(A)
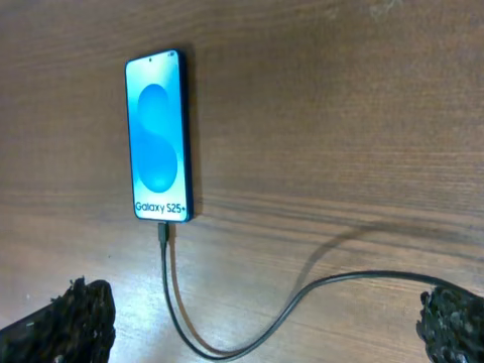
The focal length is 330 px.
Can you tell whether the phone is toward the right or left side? Left.
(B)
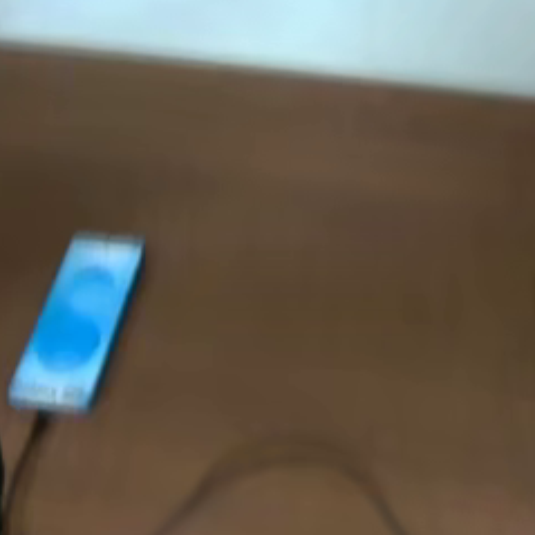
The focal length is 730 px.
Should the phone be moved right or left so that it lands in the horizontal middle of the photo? Right.
